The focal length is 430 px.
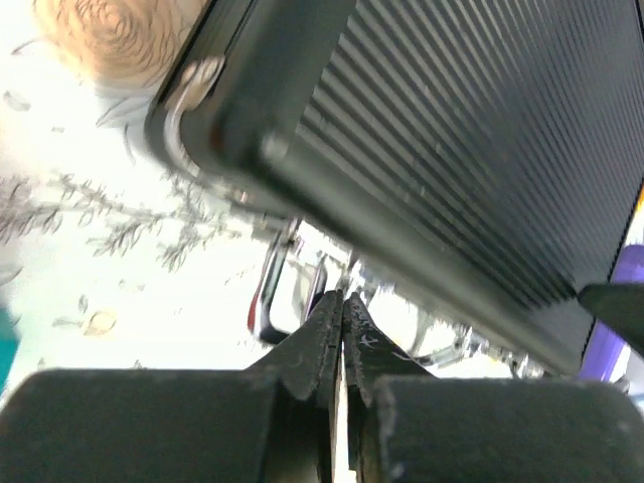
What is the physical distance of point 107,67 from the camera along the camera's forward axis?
0.432 feet

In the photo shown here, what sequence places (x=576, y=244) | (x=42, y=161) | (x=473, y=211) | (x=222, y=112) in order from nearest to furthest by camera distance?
1. (x=222, y=112)
2. (x=42, y=161)
3. (x=473, y=211)
4. (x=576, y=244)

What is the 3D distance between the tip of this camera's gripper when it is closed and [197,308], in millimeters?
55

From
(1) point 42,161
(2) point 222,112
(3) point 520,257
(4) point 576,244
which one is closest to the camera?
(2) point 222,112

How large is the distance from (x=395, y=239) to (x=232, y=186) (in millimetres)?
51

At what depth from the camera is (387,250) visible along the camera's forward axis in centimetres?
13.2

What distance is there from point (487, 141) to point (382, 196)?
5.7 cm

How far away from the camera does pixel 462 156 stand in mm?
143

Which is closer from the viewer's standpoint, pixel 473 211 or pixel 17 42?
pixel 17 42

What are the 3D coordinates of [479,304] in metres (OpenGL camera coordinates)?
(0.064, -0.026, -0.172)

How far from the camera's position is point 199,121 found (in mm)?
102

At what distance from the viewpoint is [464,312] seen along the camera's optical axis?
6.85 inches

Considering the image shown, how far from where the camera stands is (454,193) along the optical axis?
14.3cm

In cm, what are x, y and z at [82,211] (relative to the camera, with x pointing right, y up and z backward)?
(-7.2, 0.9, -13.4)

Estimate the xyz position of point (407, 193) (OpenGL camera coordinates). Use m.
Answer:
(0.025, 0.014, -0.127)

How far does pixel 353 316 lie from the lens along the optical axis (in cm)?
11.6

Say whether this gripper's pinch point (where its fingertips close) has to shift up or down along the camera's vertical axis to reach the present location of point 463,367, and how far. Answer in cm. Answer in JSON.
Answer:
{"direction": "down", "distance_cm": 7.0}

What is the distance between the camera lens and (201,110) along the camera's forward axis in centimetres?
10.2

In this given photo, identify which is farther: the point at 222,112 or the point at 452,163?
the point at 452,163

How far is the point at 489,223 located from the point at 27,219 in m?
0.152

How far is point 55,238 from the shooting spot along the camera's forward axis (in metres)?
0.132

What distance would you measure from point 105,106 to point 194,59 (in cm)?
3.6

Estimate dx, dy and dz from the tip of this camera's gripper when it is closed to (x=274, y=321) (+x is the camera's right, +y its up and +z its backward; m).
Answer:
(-0.027, -0.014, -0.040)

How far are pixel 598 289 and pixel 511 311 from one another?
8.1cm

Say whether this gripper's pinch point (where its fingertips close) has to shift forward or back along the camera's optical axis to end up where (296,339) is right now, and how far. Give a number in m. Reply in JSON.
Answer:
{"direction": "back", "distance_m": 0.050}

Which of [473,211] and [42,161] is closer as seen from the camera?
[42,161]

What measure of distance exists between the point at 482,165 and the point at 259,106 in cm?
9.0
